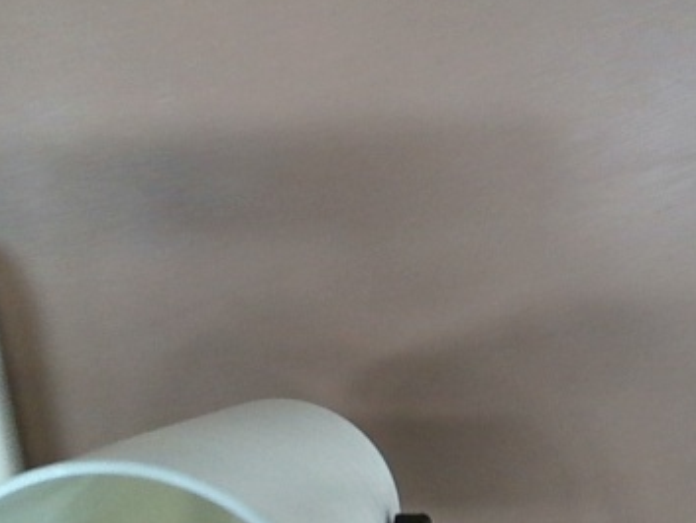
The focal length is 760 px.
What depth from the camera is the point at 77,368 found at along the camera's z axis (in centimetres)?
24.3

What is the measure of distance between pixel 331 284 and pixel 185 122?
0.062 metres

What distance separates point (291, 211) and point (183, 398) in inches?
2.64

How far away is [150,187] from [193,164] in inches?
0.59

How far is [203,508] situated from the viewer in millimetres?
188

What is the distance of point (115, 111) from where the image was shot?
0.230 metres

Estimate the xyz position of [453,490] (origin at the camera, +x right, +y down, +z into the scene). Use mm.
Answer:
(32, 69, 225)

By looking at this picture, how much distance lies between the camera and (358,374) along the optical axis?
8.90 inches

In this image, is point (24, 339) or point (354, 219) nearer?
point (354, 219)

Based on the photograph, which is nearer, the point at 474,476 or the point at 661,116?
the point at 661,116

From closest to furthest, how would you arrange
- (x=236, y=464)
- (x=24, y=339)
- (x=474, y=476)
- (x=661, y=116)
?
(x=236, y=464)
(x=661, y=116)
(x=474, y=476)
(x=24, y=339)

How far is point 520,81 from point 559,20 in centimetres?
1.9

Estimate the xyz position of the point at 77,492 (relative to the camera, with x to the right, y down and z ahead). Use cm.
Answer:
(-5.2, 4.5, 15.3)

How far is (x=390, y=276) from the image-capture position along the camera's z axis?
220 mm

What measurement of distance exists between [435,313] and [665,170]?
0.249ft

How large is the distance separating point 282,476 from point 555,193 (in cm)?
11.8

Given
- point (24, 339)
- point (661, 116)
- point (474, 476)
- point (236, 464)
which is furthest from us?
point (24, 339)

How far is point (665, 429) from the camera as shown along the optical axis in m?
0.211

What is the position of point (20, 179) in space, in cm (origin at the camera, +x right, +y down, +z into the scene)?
(-9.6, -2.4, 23.8)

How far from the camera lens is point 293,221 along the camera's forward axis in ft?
0.734

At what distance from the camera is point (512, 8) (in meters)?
0.204

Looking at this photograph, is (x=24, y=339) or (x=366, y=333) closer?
(x=366, y=333)

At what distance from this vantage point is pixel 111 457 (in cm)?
12.7
